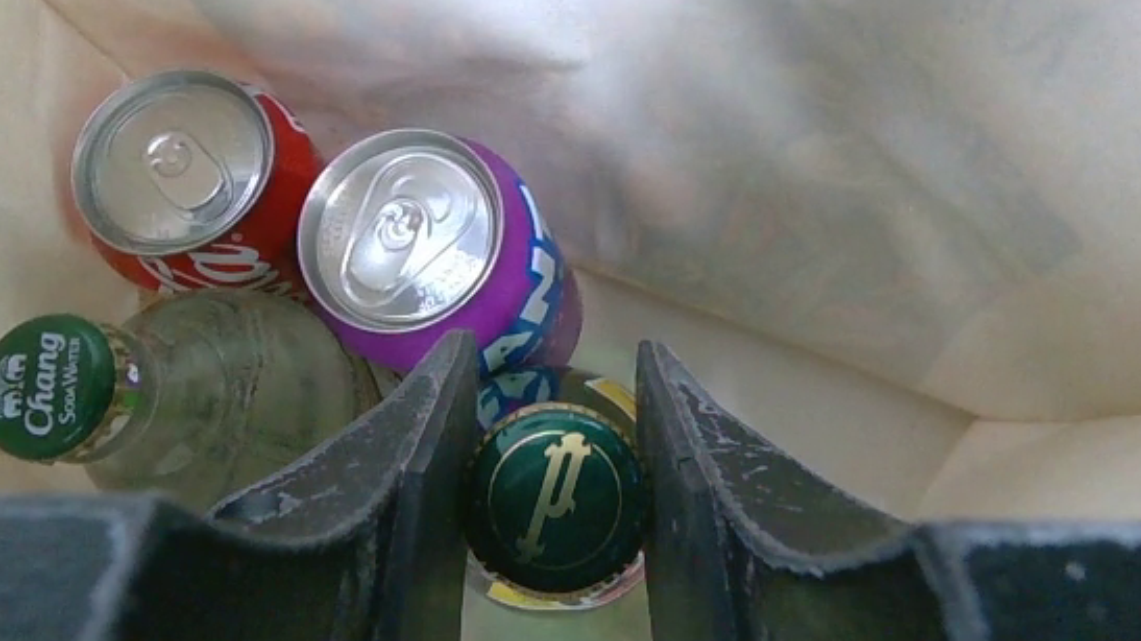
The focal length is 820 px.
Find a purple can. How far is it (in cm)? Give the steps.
Position in the image: (424, 243)
Edge pixels: (299, 251), (560, 251)
Size in the image = 560 - 299 = 261 px
True size ≈ 6.8 cm
Distance = focal length · true size / size in the image = 820 · 6.8 / 261 = 21.4 cm
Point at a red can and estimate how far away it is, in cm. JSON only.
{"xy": [192, 170], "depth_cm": 21.8}
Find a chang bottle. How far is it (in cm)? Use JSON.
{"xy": [188, 401], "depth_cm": 16.3}
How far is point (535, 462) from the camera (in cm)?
11.4
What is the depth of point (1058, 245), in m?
0.167
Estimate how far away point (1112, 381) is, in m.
0.195
